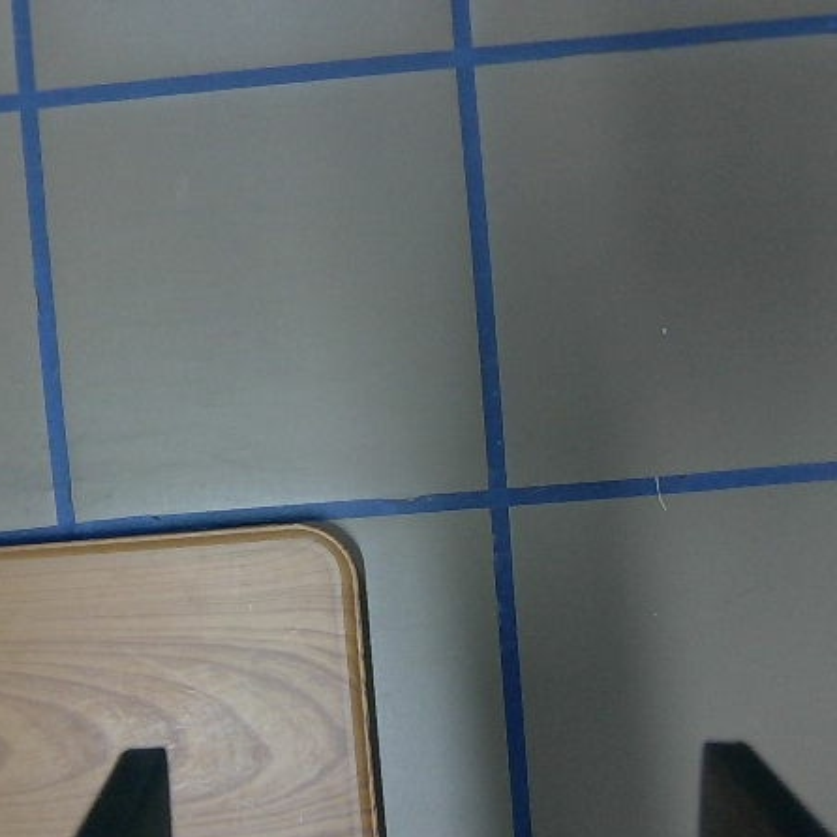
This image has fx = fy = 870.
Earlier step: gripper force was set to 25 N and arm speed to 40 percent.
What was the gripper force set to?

25 N

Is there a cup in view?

No, there isn't.

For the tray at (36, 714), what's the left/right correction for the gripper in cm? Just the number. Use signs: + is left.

19.8

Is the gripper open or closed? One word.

Open

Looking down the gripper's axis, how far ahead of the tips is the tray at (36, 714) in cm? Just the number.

32.3

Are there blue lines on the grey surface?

Yes, blue lines form a grid across the grey surface.

